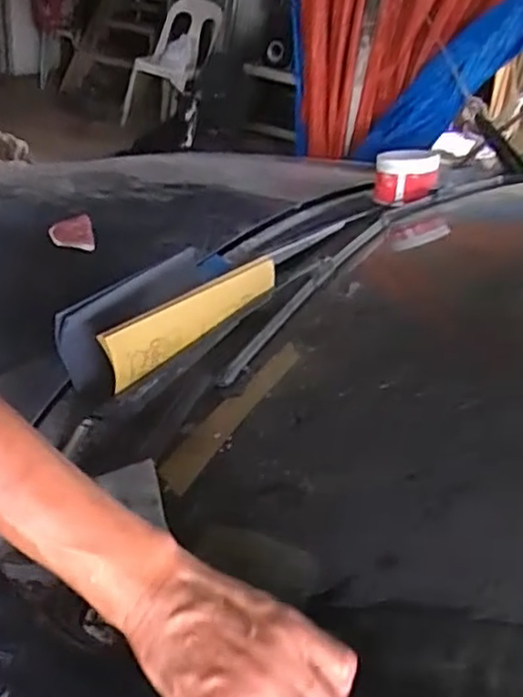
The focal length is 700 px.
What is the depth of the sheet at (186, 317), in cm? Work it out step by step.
Edges: (108, 363), (275, 280)
Real size ≈ 20.4 cm
Size in pixels = sqrt((275 - 108)^2 + (363 - 280)^2) = 186 px
Distance from the camera = focal length * real size / size in pixels = 700 * 20.4 / 186 = 76.8 cm
